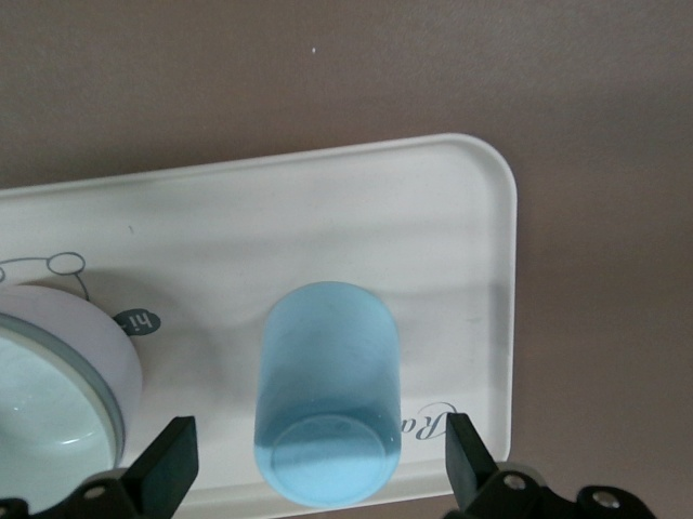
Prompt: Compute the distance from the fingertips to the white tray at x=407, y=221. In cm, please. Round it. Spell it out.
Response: Ten centimetres

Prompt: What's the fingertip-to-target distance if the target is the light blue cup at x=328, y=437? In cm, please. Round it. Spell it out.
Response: Two centimetres

